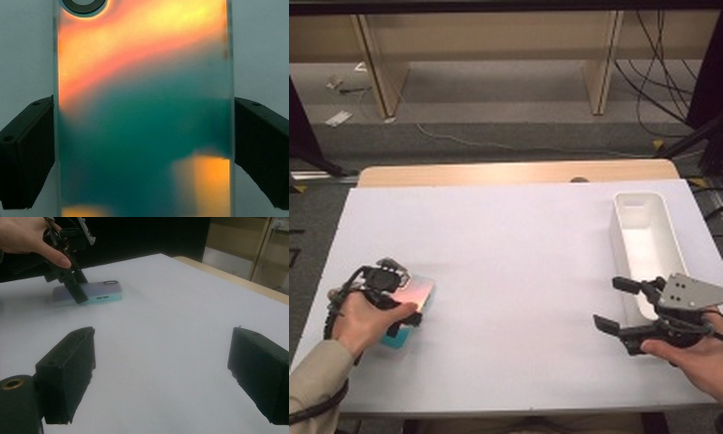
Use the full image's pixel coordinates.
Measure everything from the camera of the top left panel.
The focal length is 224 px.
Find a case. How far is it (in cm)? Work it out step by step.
Location: (143, 98)
Edge pixels: (58, 93), (231, 93)
Span in the image = 231 - 58 = 173 px
True span ≈ 6.3 cm
Distance = focal length × true span / span in the image = 224 × 6.3 / 173 = 8.2 cm
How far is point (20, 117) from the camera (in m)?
0.074
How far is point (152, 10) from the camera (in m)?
0.079
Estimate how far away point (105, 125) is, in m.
0.079
